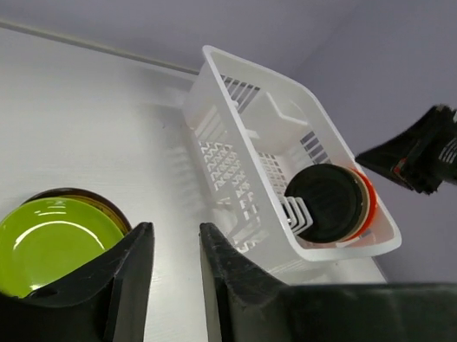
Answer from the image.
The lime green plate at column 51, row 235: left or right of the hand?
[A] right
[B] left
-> B
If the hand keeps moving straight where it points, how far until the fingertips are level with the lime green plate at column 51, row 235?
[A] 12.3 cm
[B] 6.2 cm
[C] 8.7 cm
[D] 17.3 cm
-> A
